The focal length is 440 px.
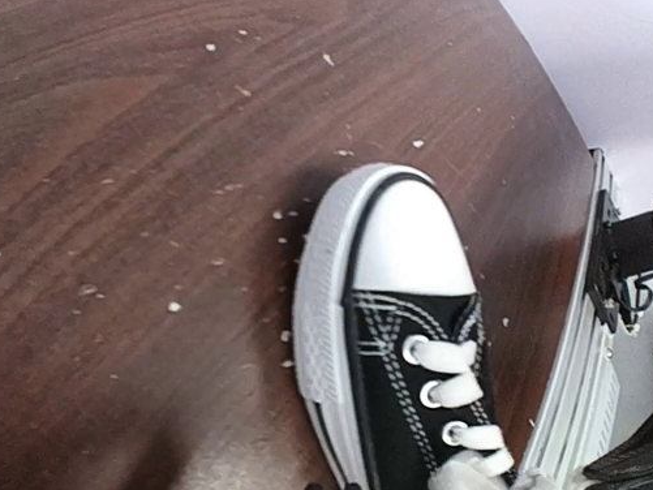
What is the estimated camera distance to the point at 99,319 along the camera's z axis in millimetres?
115

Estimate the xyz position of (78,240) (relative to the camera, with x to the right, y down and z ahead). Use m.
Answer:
(-0.074, -0.002, 0.117)

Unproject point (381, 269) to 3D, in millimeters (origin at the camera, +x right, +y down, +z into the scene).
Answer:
(17, 8, 139)

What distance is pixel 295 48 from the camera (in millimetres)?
200

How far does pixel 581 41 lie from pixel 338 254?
21.02 inches

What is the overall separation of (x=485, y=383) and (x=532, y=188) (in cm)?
21.4

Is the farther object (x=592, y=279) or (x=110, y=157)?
(x=592, y=279)

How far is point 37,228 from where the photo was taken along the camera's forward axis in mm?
110

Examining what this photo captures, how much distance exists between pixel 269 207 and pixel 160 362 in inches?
2.76

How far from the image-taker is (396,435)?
0.129m

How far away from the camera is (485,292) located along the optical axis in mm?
240

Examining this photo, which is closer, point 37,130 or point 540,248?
point 37,130

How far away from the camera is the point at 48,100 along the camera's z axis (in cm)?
12.1

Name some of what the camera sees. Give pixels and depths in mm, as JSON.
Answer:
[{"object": "white toe cap", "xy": [411, 235], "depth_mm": 149}]

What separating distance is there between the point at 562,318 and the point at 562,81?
1.240 feet

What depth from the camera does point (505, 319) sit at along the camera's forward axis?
0.247 metres

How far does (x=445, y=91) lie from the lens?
0.281 m
